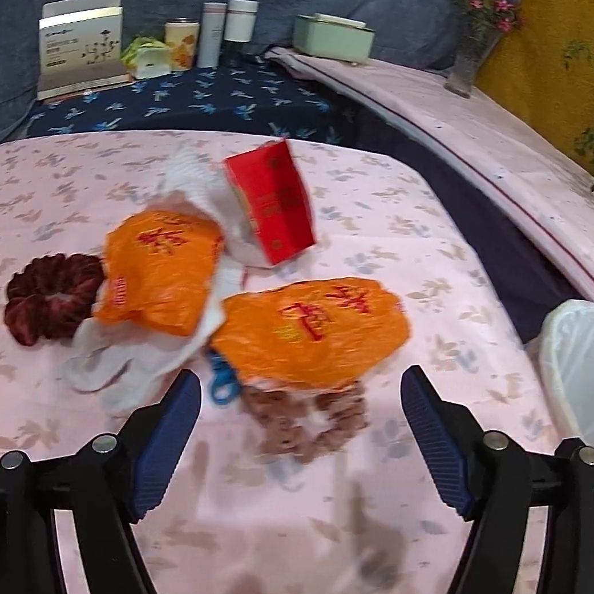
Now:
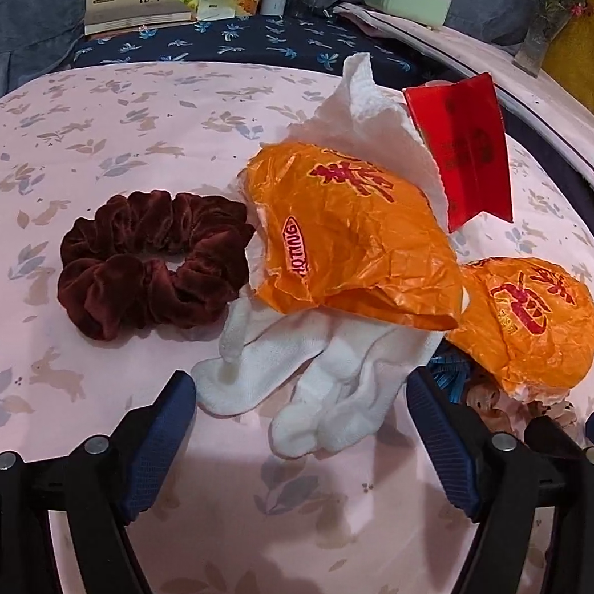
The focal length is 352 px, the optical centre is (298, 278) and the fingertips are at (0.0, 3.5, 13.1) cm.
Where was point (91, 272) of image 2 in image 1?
[19, 305]
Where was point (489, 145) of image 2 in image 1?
[294, 196]
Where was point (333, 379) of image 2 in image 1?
[145, 369]
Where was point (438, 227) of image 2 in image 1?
[205, 268]
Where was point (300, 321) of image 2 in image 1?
[129, 333]
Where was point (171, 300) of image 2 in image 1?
[59, 321]
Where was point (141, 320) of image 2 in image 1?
[49, 333]
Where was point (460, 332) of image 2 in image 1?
[220, 340]
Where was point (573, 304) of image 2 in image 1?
[367, 314]
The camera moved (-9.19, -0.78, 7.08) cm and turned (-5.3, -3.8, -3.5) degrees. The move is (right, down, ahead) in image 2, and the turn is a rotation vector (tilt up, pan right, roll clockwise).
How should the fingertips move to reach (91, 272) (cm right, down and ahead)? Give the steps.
Match in image 1: (19, 305)
Lens distortion: too large to triangulate
Estimated depth ≈ 11.9 cm
Right of the camera ≈ -8.0 cm
Down from the camera ≈ -0.2 cm
From the fingertips = (right, down, depth) - fingertips = (-8.0, -0.2, 11.9) - (0.0, 3.5, 13.1) = (-8.0, -3.7, -1.2) cm
Would the fingertips close on that exact spot? no
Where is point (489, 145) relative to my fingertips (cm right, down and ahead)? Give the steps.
Match in image 1: (294, 196)
Lens distortion: too large to triangulate
Estimated depth ≈ 17.6 cm
Right of the camera ≈ 11.4 cm
Down from the camera ≈ -7.9 cm
From the fingertips = (right, down, depth) - fingertips = (11.4, -7.9, 17.6) - (0.0, 3.5, 13.1) = (11.4, -11.4, 4.5) cm
Would the fingertips close on that exact spot? no
